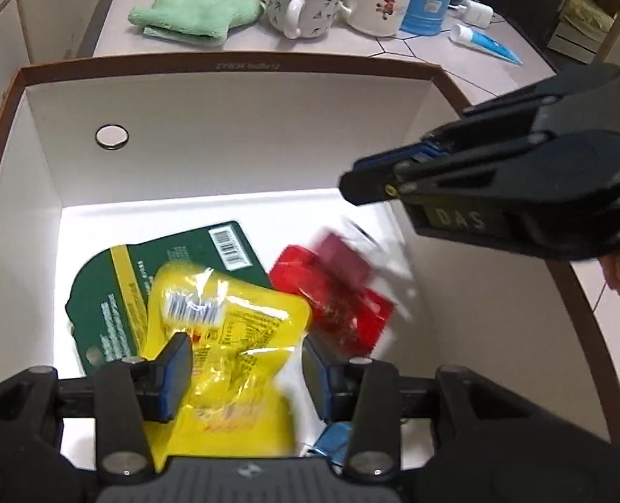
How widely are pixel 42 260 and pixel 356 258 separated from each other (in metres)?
0.186

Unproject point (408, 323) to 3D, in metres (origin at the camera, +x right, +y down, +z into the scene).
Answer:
(0.065, 0.047, 0.268)

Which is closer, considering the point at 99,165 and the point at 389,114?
the point at 99,165

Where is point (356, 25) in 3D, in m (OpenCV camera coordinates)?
(0.066, -0.278, 0.469)

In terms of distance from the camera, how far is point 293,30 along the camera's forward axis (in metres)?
0.394

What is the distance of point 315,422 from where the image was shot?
218 mm

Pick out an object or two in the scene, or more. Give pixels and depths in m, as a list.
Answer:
- small tube (487, 42): 0.540 m
- puffy yellow packet (223, 309): 0.160 m
- green cloth (195, 15): 0.383 m
- blurred red packet (330, 298): 0.248 m
- flat green package (122, 288): 0.184 m

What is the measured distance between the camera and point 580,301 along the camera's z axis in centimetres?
16.1

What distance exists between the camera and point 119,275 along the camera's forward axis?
0.184 meters

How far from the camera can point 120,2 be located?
425mm

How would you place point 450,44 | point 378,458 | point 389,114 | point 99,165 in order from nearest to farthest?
point 378,458 < point 99,165 < point 389,114 < point 450,44

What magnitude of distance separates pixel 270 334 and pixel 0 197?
4.97 inches

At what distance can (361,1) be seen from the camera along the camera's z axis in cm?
44.1

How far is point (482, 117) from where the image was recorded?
169 millimetres

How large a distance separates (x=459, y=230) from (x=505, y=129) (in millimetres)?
68

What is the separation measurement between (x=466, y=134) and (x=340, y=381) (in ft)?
0.419

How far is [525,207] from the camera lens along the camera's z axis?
10.2cm

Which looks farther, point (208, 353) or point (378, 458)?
point (208, 353)
